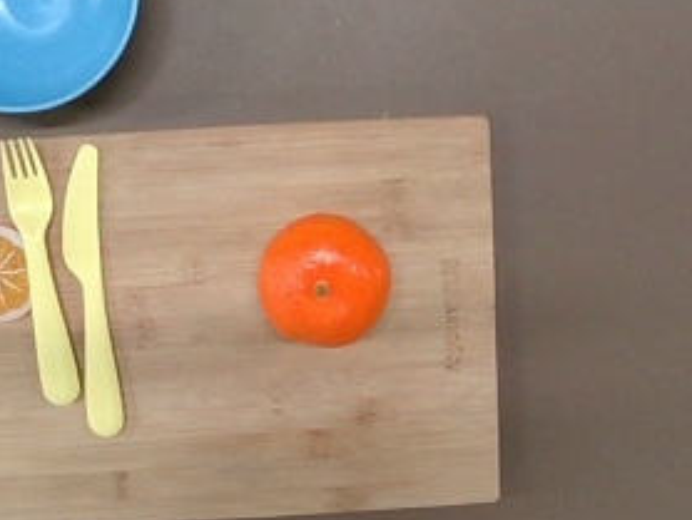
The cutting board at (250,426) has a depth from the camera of 584 mm.
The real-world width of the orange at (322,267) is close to 70 mm.
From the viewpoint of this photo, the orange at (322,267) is 515 mm away.
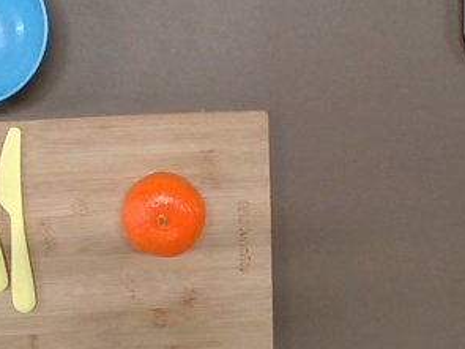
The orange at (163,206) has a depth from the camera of 517 mm.
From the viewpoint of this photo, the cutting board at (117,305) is 584 mm away.
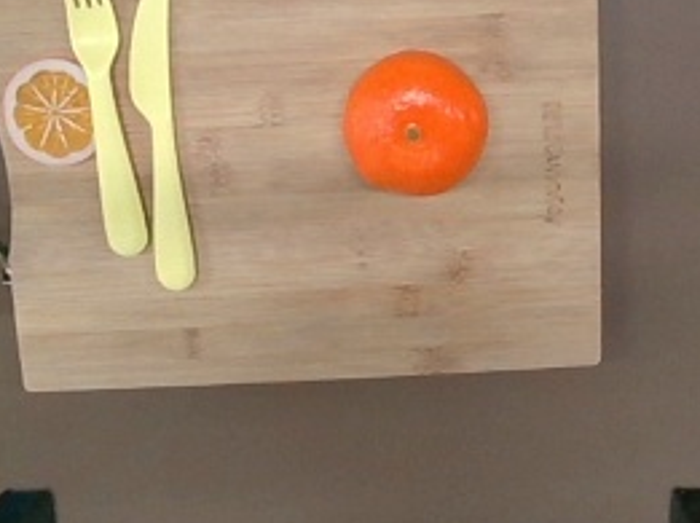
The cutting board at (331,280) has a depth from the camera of 580 mm.
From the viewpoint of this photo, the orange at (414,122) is 509 mm away.
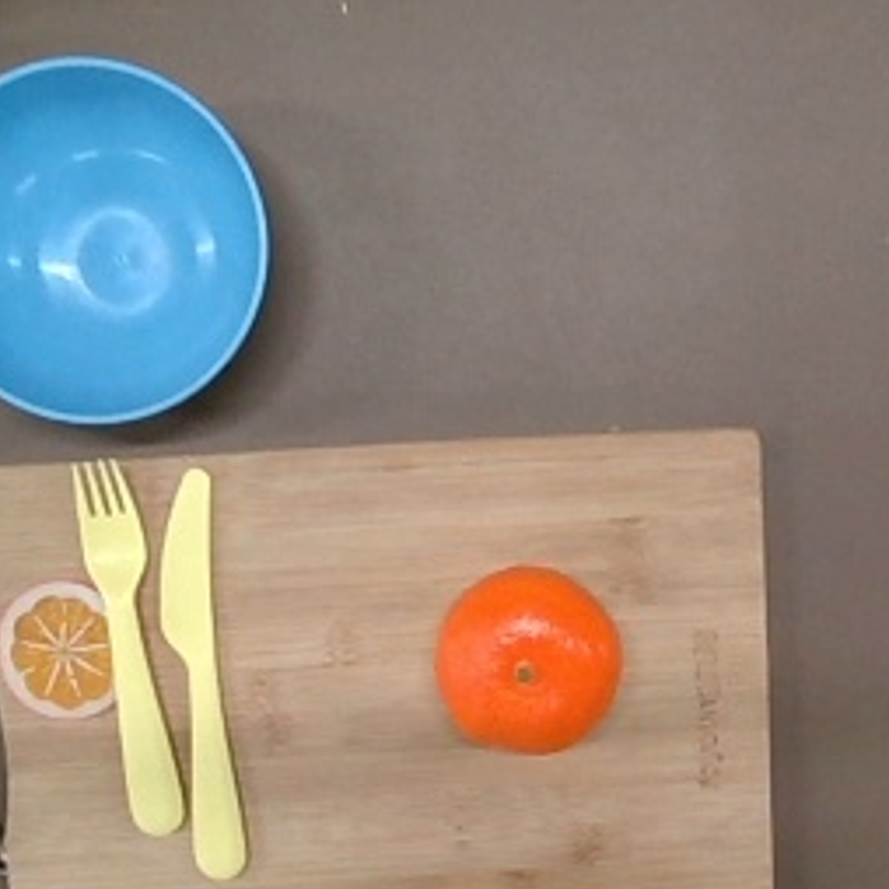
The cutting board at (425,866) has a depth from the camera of 583 mm.
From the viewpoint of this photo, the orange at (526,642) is 516 mm away.
